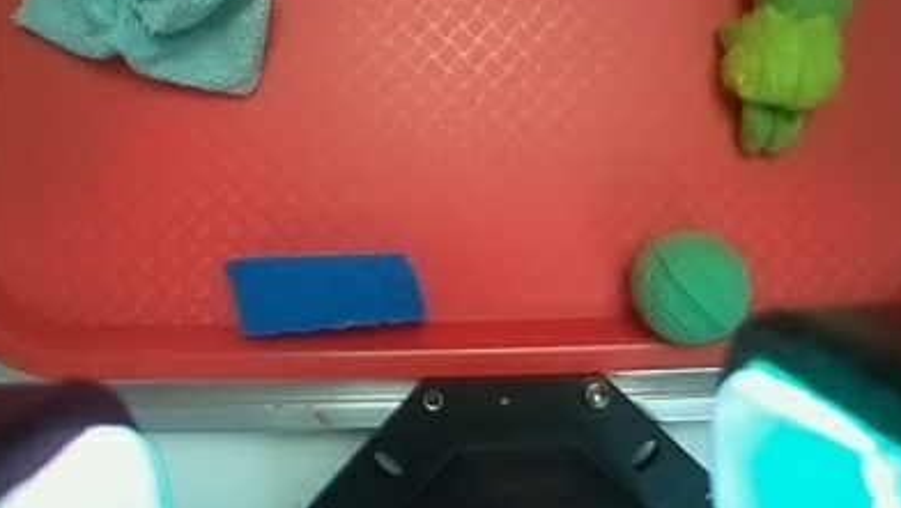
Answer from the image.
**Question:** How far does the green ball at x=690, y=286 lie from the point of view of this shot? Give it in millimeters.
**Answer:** It's roughly 257 mm from the lens.

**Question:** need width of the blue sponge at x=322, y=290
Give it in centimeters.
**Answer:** Probably around 2.8 cm.

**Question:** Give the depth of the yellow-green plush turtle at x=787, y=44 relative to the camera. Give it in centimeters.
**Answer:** Roughly 27.1 cm from the viewpoint.

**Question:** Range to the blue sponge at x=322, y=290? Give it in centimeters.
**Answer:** The camera is 28.1 cm from the blue sponge at x=322, y=290.

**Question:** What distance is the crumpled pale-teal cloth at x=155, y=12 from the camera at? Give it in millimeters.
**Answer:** It's 290 mm away.

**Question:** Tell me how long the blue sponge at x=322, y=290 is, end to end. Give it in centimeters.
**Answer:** About 7.0 cm.

